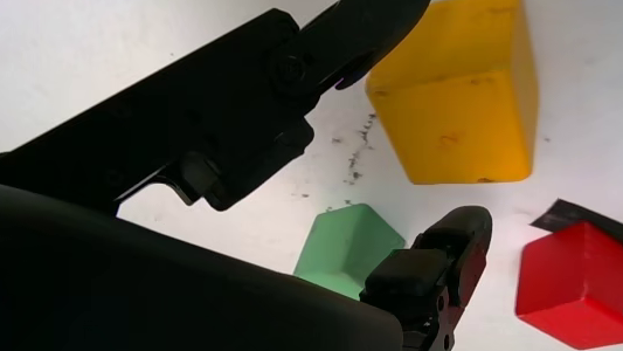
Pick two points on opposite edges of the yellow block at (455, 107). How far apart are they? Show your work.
Real size ≈ 6.6 cm
Edge pixels: (437, 2), (469, 182)
Size in the image = √((469 − 437)² + (182 − 2)²) = 183 px
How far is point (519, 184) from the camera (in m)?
0.236
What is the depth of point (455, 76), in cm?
13.6
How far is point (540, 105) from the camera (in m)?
0.194
